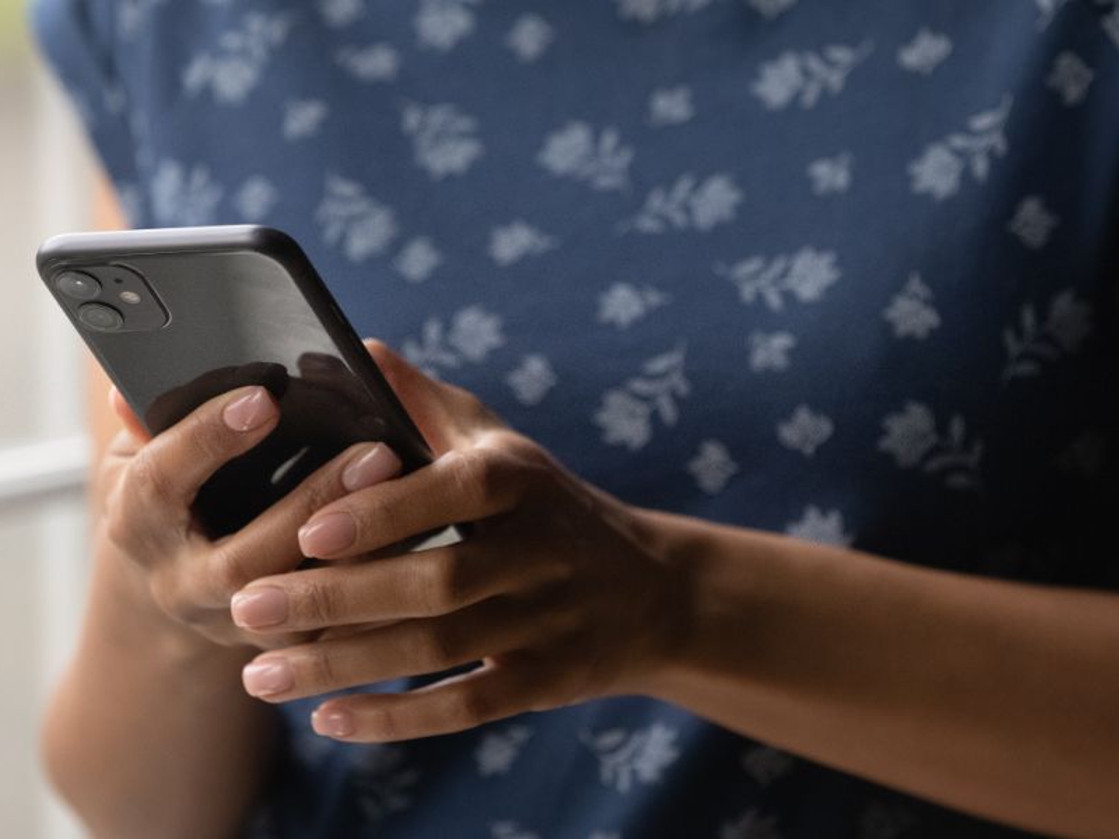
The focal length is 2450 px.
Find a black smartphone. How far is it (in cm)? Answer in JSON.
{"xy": [228, 343], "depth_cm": 73.8}
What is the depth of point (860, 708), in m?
0.843
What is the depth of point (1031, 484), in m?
0.914
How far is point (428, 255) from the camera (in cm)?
95.3
